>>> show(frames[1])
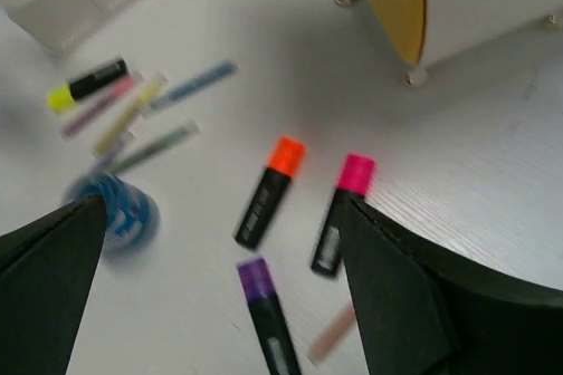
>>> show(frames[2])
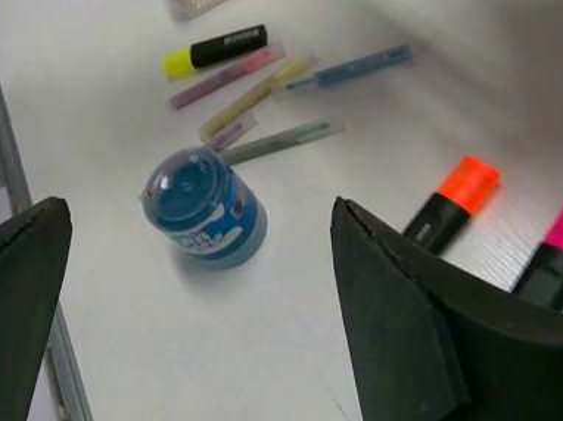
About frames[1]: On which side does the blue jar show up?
left
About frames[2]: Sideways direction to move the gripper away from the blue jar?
right
